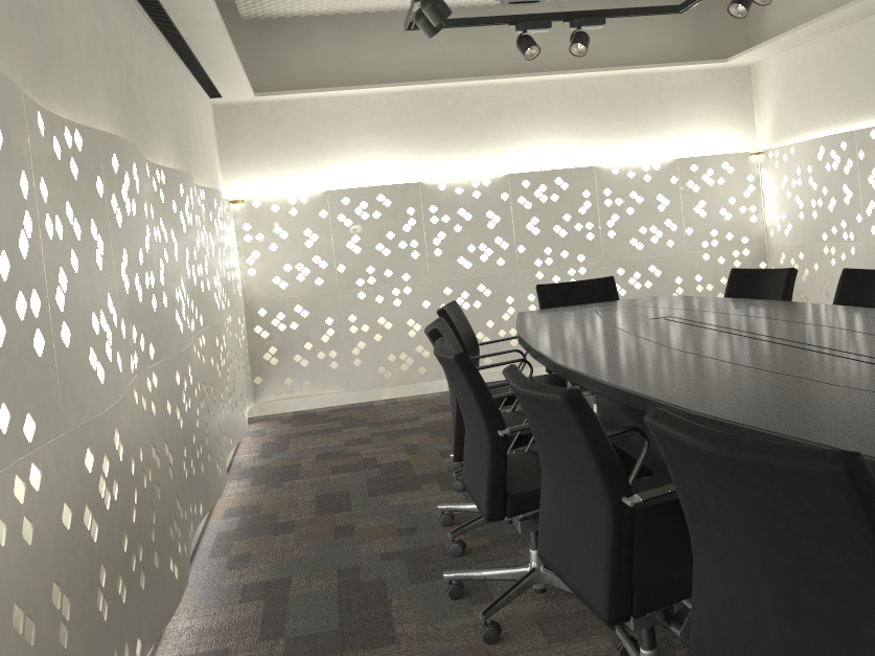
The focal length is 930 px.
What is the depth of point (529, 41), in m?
4.561
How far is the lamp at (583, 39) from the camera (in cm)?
468.3
